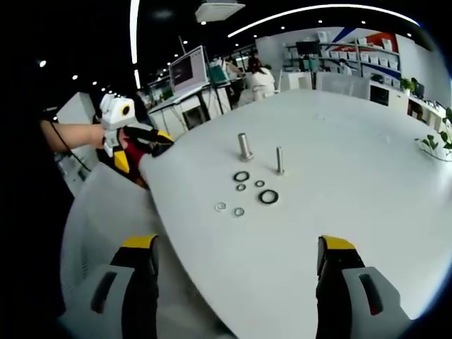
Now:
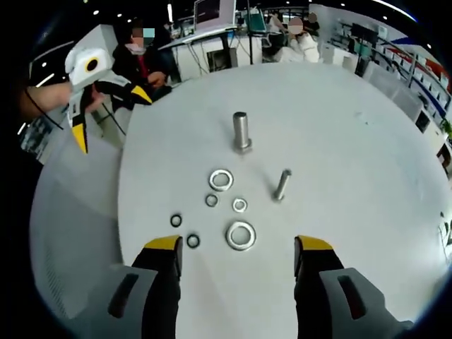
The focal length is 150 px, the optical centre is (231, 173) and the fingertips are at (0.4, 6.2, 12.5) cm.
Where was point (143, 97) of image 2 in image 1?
[167, 137]
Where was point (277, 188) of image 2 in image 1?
[278, 165]
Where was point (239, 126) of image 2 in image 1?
[242, 142]
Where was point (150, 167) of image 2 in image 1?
[184, 187]
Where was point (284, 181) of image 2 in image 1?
[279, 154]
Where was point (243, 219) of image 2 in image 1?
[266, 190]
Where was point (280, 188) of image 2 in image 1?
[279, 161]
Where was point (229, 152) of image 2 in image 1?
[239, 162]
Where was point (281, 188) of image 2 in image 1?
[279, 161]
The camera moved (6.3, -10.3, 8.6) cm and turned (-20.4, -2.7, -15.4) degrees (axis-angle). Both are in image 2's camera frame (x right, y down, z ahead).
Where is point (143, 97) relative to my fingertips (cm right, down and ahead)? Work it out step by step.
Same point in image 1: (167, 137)
Lens distortion: too large to triangulate
Estimated depth ≈ 20.6 cm
Right of the camera ≈ -15.5 cm
Down from the camera ≈ -13.5 cm
From the fingertips = (right, down, depth) - fingertips = (-15.5, -13.5, 20.6) - (0.4, 6.2, 12.5) = (-15.9, -19.7, 8.1) cm
Between the fingers? no
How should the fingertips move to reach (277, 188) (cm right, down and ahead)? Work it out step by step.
Same point in image 1: (278, 165)
Lens distortion: small
Corrected for the turn = (278, 165) rotated by (20.4, 2.7, 15.4) degrees = (298, 124)
Disparity in y = 124 - 188 = -64 px
Pixels from centre = 124 - 173 = -49 px
Depth = (focal length * move down - pixels from centre * move ahead) / disparity = (150 * (-10.3) - (-49) * 8.6) / (-64) = (-1545 - (-421.4)) / (-64) = -1123.6 / (-64) = 17.6 cm
Right of the camera ≈ 5.7 cm
Down from the camera ≈ 1.9 cm
From the fingertips = (right, down, depth) - fingertips = (5.7, 1.9, 17.6) - (0.4, 6.2, 12.5) = (5.3, -4.3, 5.1) cm
Between the fingers? no
